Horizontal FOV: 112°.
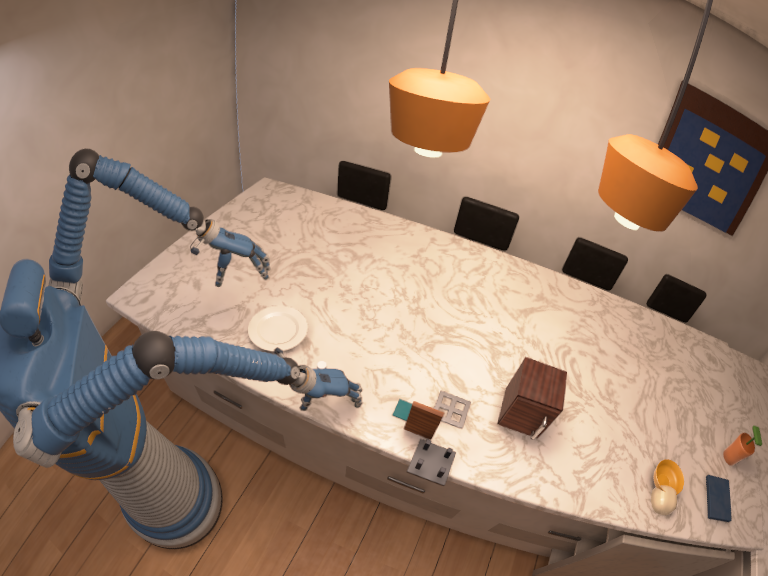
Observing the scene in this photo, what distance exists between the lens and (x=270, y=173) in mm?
3344

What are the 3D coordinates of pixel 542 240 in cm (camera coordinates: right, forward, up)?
(118.1, 273.9, 35.4)

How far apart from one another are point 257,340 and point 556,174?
6.995ft

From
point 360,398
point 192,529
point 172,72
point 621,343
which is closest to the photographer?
point 360,398

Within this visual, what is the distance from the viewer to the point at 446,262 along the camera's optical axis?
211.2 cm

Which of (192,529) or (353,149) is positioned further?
(353,149)

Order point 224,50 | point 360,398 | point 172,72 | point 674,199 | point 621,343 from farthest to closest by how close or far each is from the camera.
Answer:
point 224,50 > point 172,72 > point 621,343 > point 360,398 > point 674,199

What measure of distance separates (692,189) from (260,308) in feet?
5.708

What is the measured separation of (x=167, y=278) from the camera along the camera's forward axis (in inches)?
69.65

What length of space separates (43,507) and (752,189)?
4940 millimetres

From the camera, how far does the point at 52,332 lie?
0.821 metres

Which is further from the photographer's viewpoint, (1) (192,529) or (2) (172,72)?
(2) (172,72)

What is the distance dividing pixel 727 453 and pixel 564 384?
3.656ft

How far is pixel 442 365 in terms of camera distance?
5.236ft

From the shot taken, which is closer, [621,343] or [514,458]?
[514,458]

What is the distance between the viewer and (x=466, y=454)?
1304 millimetres

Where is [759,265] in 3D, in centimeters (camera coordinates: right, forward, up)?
(285.7, 199.7, 17.1)

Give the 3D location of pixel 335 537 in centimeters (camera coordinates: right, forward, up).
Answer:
(-25.6, 176.8, -131.8)

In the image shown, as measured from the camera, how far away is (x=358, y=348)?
1.613 m

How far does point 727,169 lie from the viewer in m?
1.756

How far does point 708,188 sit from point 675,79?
0.748 m

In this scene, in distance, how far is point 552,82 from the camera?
80.29 inches

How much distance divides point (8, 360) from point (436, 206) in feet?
9.078
